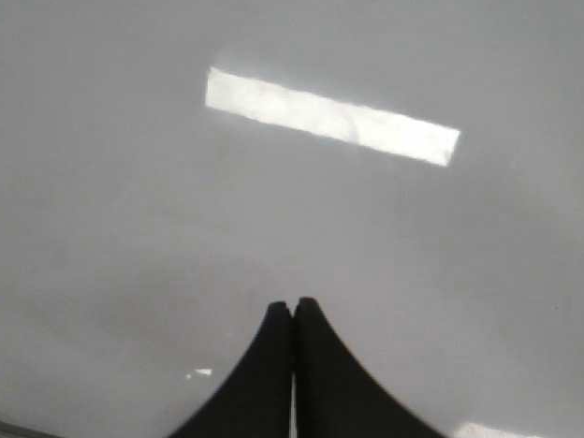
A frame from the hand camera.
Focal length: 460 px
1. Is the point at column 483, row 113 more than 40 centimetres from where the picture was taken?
no
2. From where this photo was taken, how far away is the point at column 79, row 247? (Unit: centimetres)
Approximately 19.5 centimetres.
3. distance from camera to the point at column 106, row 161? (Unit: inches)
That's 8.0 inches.
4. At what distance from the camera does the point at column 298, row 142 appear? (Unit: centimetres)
21.6 centimetres or so.
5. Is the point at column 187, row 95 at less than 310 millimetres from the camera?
yes
